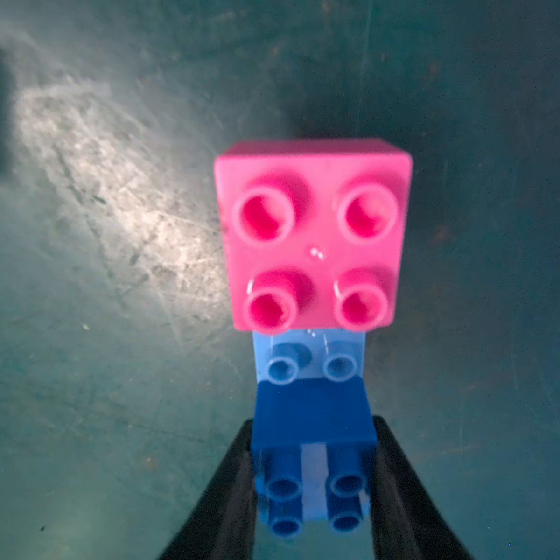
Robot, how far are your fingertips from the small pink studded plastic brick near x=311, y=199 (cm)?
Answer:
7.3cm
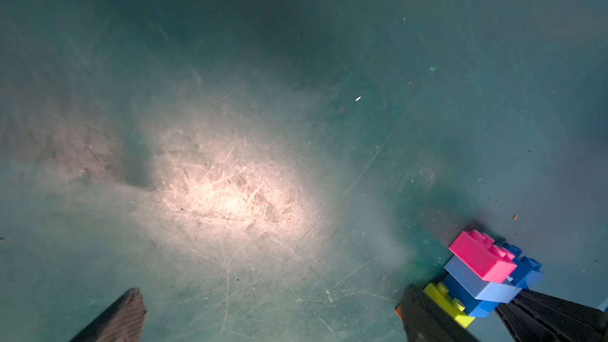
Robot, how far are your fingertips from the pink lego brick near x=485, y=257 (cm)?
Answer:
20.5cm
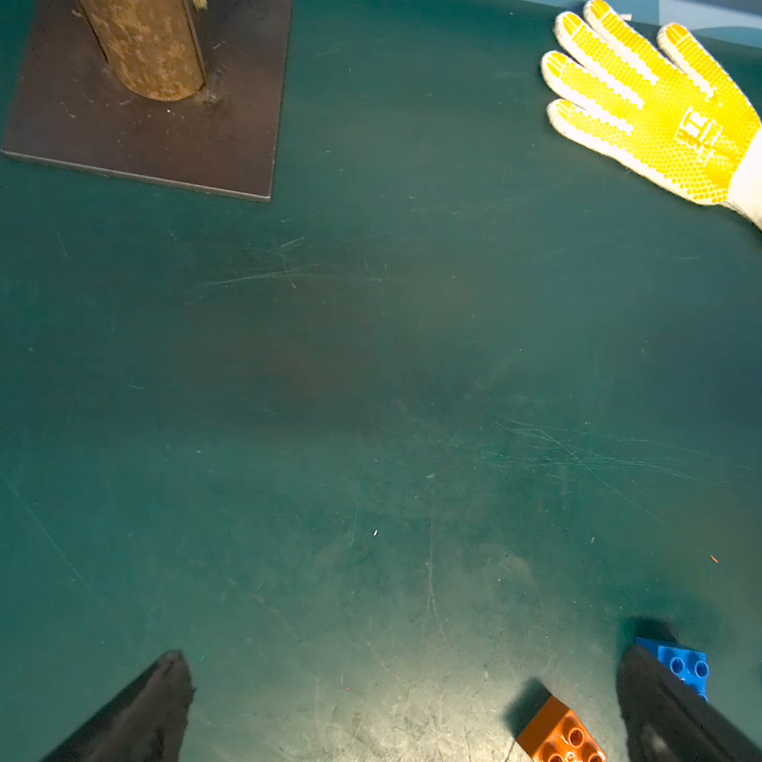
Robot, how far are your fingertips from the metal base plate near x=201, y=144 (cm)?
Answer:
28.7cm
